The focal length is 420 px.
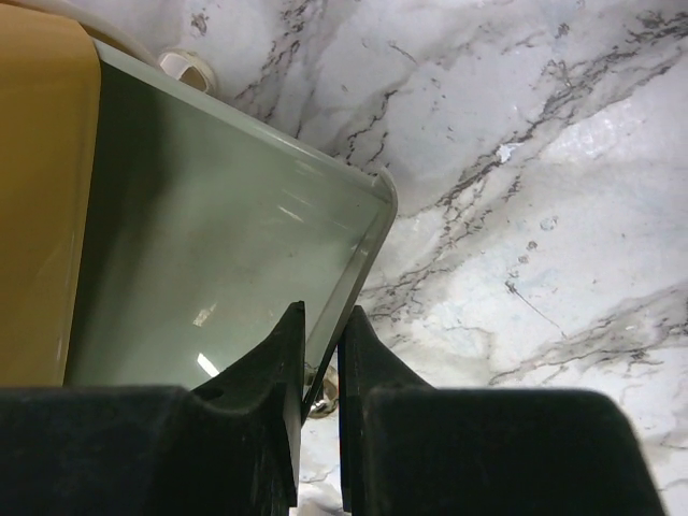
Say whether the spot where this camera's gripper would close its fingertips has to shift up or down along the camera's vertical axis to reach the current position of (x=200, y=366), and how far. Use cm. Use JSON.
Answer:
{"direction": "down", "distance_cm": 3.7}

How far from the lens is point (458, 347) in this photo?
224mm

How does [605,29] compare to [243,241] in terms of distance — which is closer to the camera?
[605,29]

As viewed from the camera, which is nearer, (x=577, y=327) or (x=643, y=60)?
(x=643, y=60)

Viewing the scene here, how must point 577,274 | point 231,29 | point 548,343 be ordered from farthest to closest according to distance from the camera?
point 548,343, point 577,274, point 231,29

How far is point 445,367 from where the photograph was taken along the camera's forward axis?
0.761 feet

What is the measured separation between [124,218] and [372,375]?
165 millimetres

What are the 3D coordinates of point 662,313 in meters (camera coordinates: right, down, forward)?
(0.145, 0.024, 0.191)

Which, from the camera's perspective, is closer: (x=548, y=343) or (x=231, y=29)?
(x=231, y=29)

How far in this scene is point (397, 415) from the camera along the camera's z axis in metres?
0.033

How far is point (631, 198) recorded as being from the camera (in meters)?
0.169

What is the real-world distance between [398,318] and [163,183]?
13.1cm

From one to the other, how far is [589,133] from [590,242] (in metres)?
0.047

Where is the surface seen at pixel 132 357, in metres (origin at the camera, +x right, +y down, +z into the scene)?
(-0.117, 0.052, 0.228)

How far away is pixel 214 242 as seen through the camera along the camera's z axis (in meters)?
0.200

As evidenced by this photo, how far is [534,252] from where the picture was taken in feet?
0.618

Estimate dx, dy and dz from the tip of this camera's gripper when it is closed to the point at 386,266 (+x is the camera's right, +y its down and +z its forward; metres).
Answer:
(0.025, -0.017, 0.058)

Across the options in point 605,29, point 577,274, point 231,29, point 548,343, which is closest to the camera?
point 605,29

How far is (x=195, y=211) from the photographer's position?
0.194 m

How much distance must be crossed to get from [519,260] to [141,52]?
188 millimetres

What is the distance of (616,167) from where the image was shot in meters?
0.164

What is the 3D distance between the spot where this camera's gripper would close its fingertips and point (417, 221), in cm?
6.9

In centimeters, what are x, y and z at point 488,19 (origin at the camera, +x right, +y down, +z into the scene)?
(5.0, -8.6, 14.9)

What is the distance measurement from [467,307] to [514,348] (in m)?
0.035

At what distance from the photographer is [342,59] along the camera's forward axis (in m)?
0.165

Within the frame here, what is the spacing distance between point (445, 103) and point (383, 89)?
0.083ft

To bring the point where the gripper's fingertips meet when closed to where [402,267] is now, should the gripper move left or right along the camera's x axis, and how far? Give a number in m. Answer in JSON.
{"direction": "right", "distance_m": 0.033}
